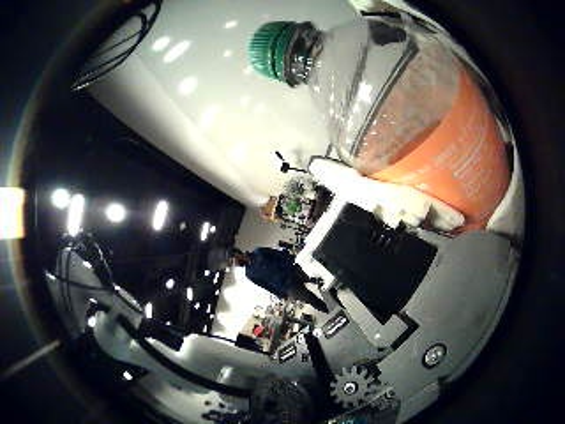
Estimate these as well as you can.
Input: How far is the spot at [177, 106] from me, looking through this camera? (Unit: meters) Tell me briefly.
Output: Roughly 0.85 meters from the viewpoint.
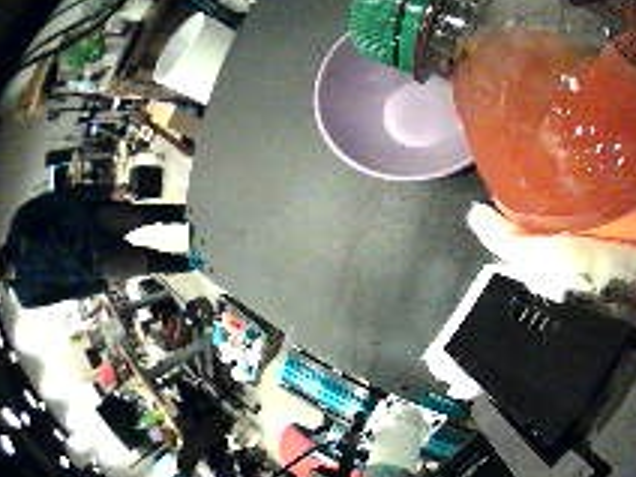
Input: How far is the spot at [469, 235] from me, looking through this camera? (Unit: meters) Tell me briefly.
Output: Roughly 0.21 meters from the viewpoint.
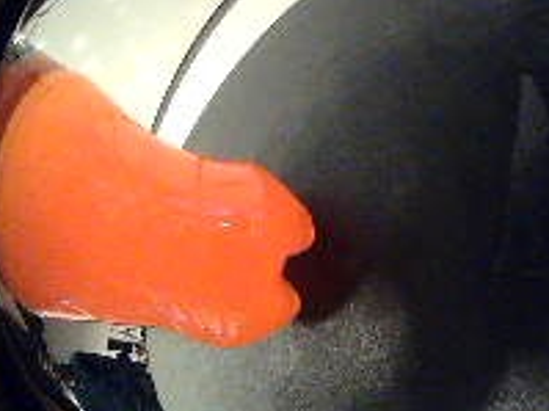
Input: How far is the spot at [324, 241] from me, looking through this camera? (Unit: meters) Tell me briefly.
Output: Roughly 0.09 meters from the viewpoint.
